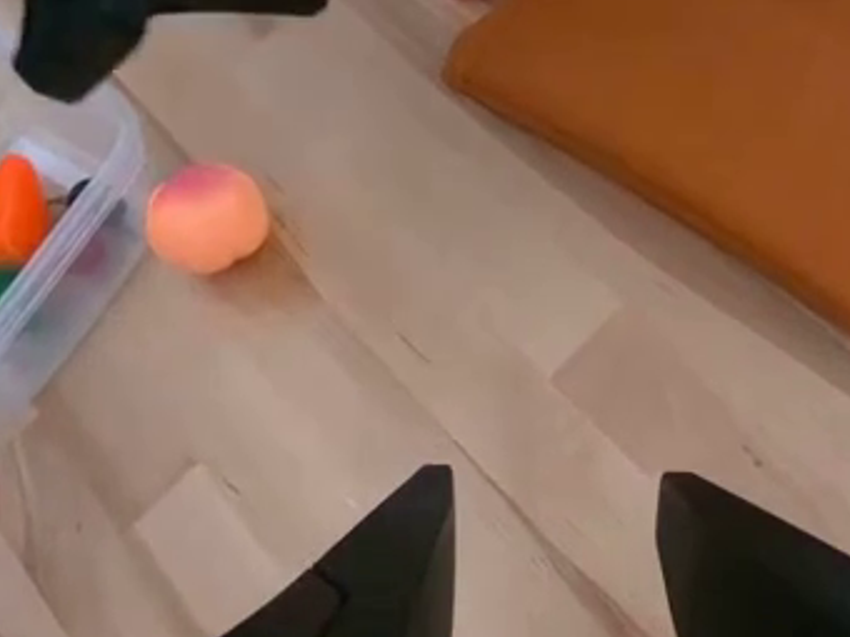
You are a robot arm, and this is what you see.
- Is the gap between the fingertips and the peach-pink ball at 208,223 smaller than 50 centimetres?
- Yes.
